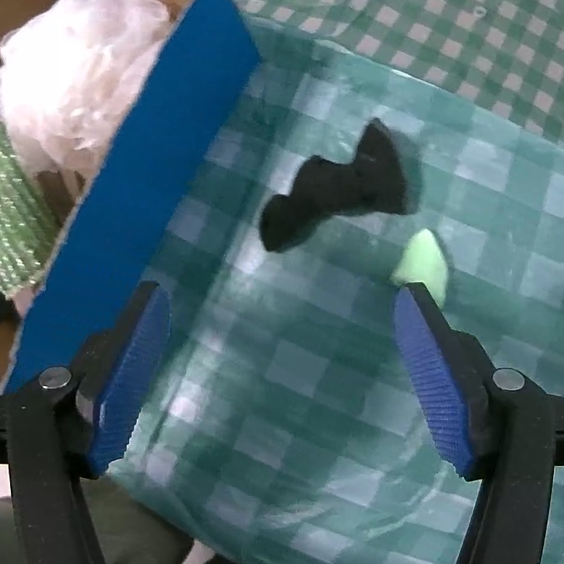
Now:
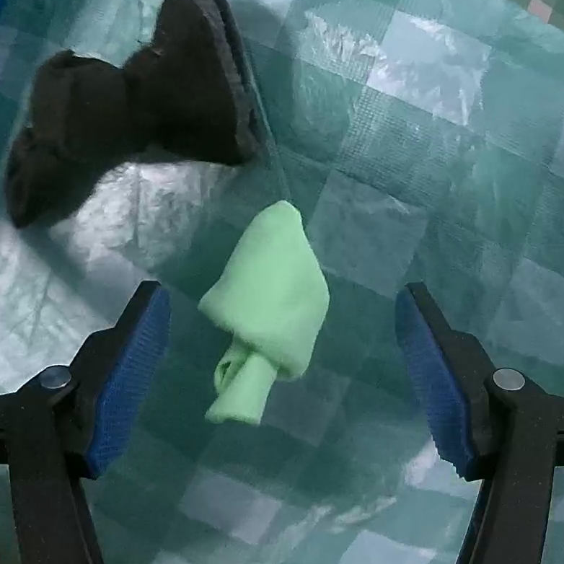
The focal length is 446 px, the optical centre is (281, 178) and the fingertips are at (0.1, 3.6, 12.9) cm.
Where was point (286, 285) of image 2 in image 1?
[430, 267]
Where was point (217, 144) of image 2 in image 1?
[394, 204]
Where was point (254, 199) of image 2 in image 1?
[408, 231]
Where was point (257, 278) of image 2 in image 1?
[423, 262]
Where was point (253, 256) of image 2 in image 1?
[414, 254]
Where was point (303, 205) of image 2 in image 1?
[433, 231]
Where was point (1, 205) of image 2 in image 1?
[250, 240]
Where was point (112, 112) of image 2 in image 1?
[353, 188]
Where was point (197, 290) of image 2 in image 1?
[383, 276]
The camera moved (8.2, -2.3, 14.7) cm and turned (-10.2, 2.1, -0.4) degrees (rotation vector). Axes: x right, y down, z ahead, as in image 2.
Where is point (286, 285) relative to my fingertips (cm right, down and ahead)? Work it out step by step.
In image 1: (430, 267)
Lens distortion: too large to triangulate
Depth ≈ 11.9 cm
Right of the camera = (x − centre x) × depth / focal length = (286 − 281) × 11.9 / 446 = 0.1 cm
Down from the camera = (y − centre y) × depth / focal length = (285 − 178) × 11.9 / 446 = 2.9 cm
From the fingertips = (right, down, depth) − fingertips = (0.1, 2.9, 11.9) − (0.1, 3.6, 12.9) = (0.0, -0.7, -1.0) cm
Between the fingers? yes
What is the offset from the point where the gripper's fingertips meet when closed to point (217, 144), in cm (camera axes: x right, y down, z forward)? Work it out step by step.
In image 1: (394, 204)
Lens distortion: small
With the camera's turn undone = (394, 204) rotated by (10.2, -2.1, 0.4) degrees = (377, 125)
Shift in x = 377 − 217 = 160 px
Pixels from centre = 377 − 281 = 96 px
Depth = (focal length × move right − pixels from centre × move ahead) / shift = (446 × 8.2 − 96 × 14.7) / 160 = (3657.2 − 1411.2) / 160 = 2246 / 160 = 14.0 cm
Right of the camera = (x − centre x) × depth / focal length = (217 − 281) × 14.0 / 446 = -2.0 cm
Down from the camera = (y − centre y) × depth / focal length = (144 − 178) × 14.0 / 446 = -1.1 cm
From the fingertips = (right, down, depth) − fingertips = (-2.0, -1.1, 14.0) − (0.1, 3.6, 12.9) = (-2.1, -4.7, 1.1) cm
Between the fingers? no
